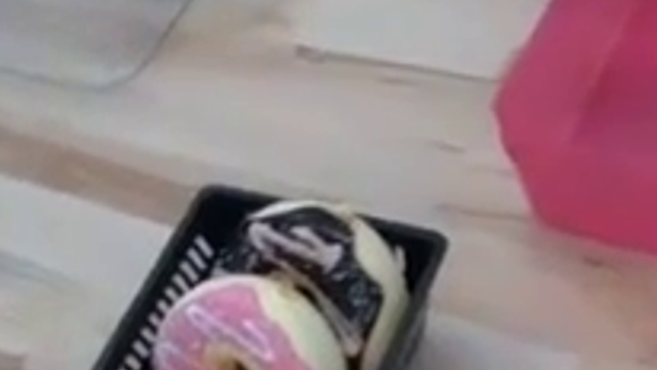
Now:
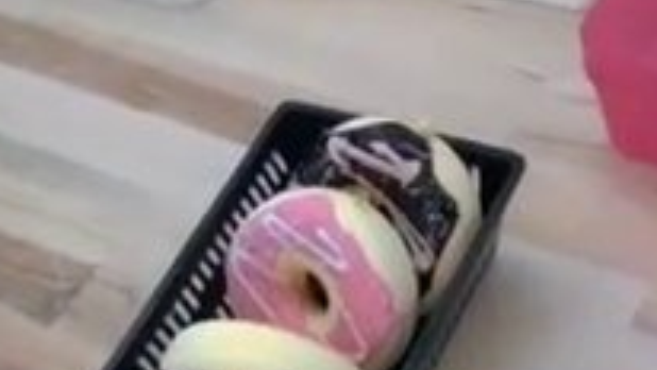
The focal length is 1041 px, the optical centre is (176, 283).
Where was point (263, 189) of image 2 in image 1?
[188, 276]
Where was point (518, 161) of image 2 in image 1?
[440, 239]
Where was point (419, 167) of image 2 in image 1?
[341, 251]
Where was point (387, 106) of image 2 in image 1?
[311, 184]
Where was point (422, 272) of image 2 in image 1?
[351, 357]
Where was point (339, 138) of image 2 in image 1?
[261, 224]
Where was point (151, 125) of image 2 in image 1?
[75, 210]
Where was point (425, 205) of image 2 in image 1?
[350, 290]
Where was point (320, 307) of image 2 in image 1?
out of view
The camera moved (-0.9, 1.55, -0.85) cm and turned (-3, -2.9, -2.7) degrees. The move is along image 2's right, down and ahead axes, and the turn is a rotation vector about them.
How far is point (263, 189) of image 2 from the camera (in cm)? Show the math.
Same point in image 1: (188, 276)
Lens distortion: small
With the camera's turn undone = (188, 276) rotated by (3, 2.9, 2.7) degrees = (242, 223)
Disparity in y = 223 - 189 = 34 px
Pixels from centre = 223 - 283 = -60 px
Depth = (focal length * move down - pixels from centre * move ahead) / disparity = (1041 * 1.55 - (-60) * (-0.85)) / 34 = (1613.55 - 51) / 34 = 1562.55 / 34 = 46.0 cm
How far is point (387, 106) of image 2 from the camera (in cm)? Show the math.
Same point in image 1: (311, 184)
Lens distortion: small
With the camera's turn undone = (311, 184) rotated by (3, 2.9, 2.7) degrees = (372, 135)
Disparity in y = 135 - 106 = 29 px
Pixels from centre = 135 - 283 = -148 px
Depth = (focal length * move down - pixels from centre * move ahead) / disparity = (1041 * 1.55 - (-148) * (-0.85)) / 29 = (1613.55 - 125.8) / 29 = 1487.75 / 29 = 51.3 cm
